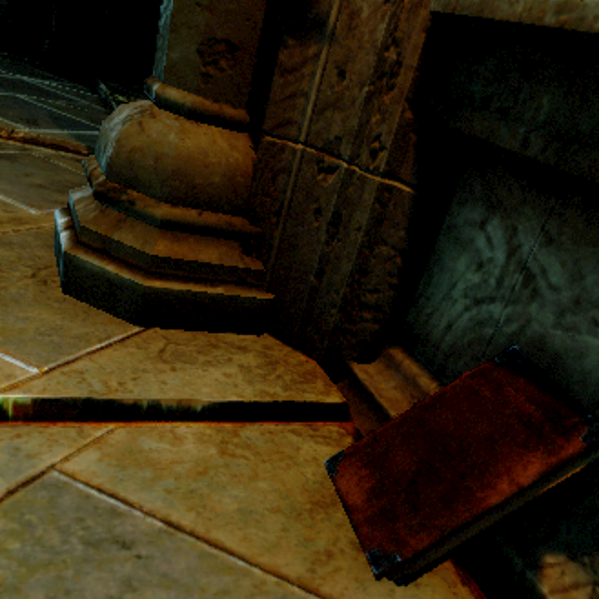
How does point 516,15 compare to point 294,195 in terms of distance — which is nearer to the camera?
point 516,15

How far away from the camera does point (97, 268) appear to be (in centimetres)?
120

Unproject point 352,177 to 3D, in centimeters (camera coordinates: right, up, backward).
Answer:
(11, 22, -119)

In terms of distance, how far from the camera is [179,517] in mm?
772

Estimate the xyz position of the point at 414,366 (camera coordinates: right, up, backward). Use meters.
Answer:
(0.23, -0.14, -1.17)

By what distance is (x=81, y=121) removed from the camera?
2962 mm

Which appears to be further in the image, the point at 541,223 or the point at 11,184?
the point at 11,184

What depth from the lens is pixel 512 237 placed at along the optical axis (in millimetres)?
1008

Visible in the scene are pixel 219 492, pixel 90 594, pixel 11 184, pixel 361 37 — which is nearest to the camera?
pixel 90 594

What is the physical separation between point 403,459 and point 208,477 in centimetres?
30

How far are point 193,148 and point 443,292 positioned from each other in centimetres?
55

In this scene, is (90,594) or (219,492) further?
(219,492)

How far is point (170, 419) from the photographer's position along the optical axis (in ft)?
3.21

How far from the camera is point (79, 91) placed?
13.3 ft

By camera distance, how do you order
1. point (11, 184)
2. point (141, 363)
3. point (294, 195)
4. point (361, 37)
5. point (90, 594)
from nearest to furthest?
1. point (90, 594)
2. point (141, 363)
3. point (361, 37)
4. point (294, 195)
5. point (11, 184)

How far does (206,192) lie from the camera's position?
1213mm

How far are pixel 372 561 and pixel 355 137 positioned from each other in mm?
771

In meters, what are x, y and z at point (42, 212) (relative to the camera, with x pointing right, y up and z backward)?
(-0.73, 0.23, -1.78)

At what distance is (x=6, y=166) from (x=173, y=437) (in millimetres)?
1525

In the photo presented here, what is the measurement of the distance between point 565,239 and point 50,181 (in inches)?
67.9

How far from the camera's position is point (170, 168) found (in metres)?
1.18

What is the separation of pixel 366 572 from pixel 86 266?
31.8 inches

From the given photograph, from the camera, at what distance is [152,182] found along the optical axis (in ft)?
3.91
